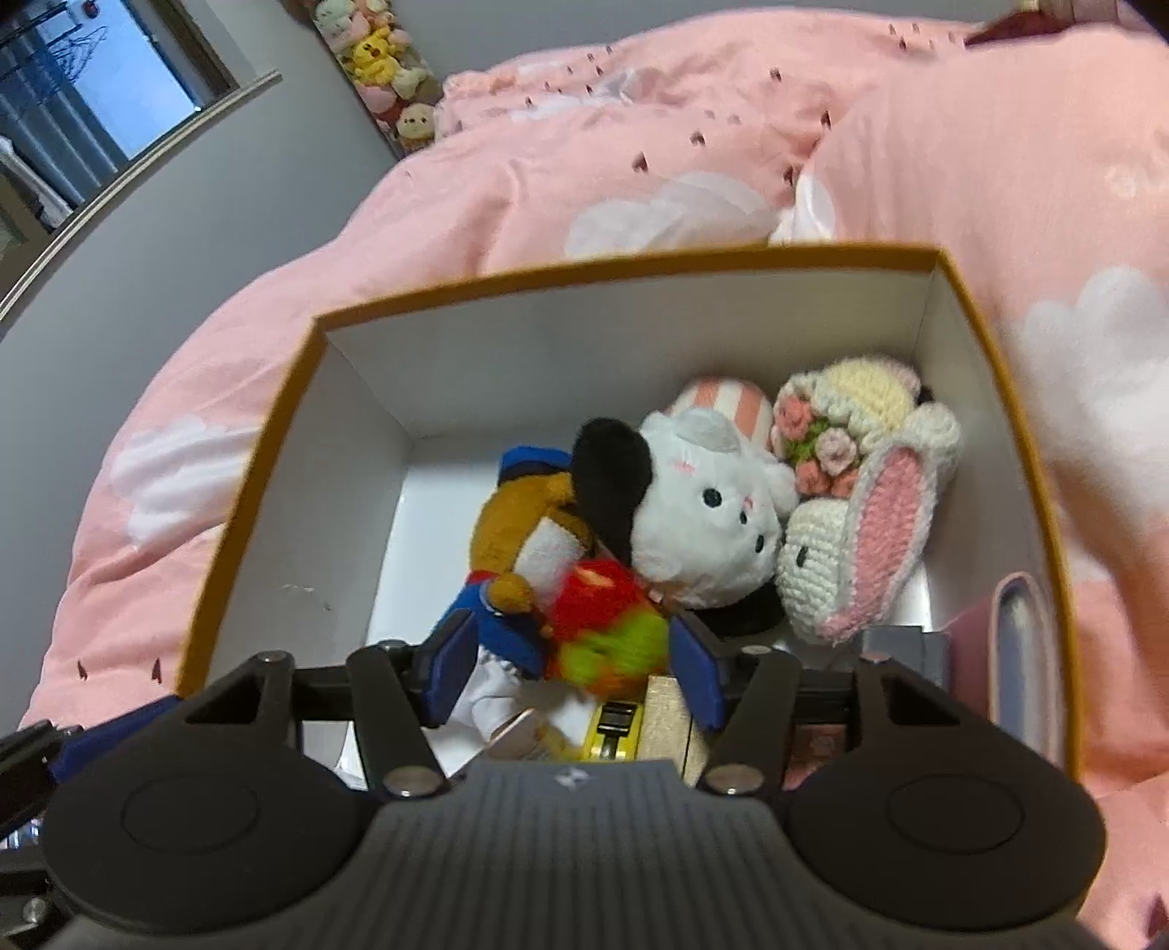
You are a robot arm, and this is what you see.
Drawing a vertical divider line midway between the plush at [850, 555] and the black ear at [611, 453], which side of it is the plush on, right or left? Right
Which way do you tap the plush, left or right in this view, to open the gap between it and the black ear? Right
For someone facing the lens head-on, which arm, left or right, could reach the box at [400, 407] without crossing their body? Right
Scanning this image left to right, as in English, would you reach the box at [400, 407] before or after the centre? Before
